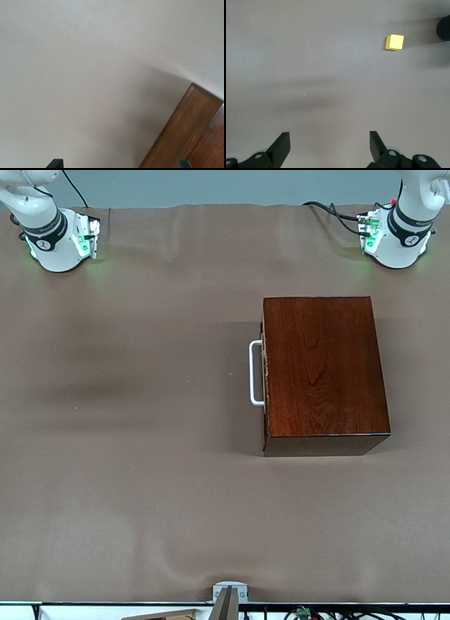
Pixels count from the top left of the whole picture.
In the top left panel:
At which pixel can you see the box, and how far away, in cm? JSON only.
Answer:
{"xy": [206, 164], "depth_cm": 35.1}

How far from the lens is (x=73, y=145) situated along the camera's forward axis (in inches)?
24.16

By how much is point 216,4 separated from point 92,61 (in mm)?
364

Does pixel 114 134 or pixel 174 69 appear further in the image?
pixel 114 134

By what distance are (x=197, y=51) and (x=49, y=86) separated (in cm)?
43.3

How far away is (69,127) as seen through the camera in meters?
0.60

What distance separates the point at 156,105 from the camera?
558 millimetres

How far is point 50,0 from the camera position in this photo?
546mm

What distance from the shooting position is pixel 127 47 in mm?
541

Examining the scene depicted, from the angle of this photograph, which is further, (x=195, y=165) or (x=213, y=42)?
(x=213, y=42)

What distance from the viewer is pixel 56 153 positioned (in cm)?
62.7

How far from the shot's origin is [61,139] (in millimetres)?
615

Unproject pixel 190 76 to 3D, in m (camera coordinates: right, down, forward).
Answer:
(0.223, -0.022, 0.531)

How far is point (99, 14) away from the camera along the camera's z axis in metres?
0.54

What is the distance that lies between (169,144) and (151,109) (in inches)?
4.96

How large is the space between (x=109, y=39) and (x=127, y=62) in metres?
0.08

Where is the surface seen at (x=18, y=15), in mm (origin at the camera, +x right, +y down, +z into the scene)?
(-250, -185, 564)

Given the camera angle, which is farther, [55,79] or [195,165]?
[55,79]
